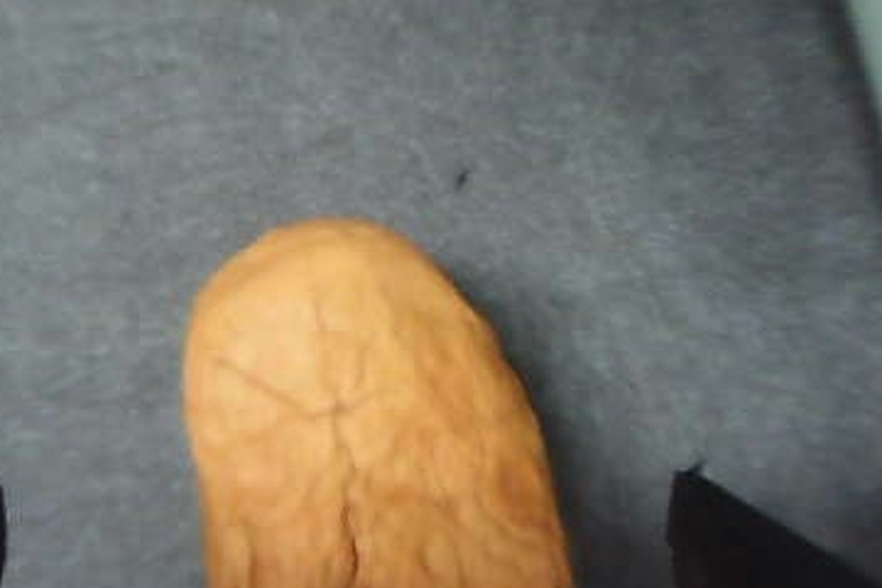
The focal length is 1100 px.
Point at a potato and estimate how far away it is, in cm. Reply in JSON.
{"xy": [390, 576], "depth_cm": 13.9}
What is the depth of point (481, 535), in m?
0.142
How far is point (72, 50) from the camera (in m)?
0.194
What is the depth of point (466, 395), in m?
0.150
